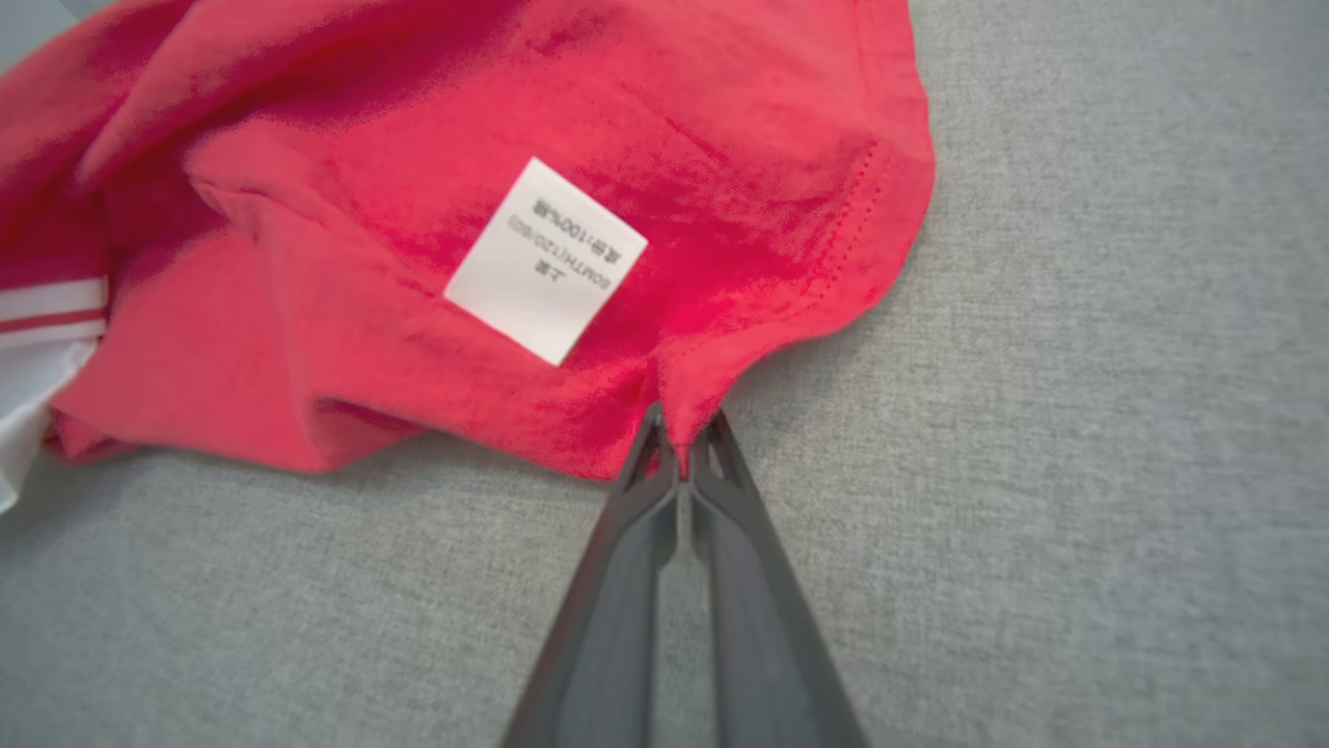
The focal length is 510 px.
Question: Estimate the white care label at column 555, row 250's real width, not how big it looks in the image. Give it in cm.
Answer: I'd say 2.6 cm.

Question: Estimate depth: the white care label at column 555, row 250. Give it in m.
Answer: The depth is 0.098 m.

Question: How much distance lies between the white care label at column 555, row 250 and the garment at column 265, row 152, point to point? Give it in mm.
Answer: About 71 mm, straight-line.

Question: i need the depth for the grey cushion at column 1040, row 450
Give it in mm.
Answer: It's roughly 98 mm from the lens.

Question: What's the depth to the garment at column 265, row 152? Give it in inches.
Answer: Somewhere near 4.3 in.

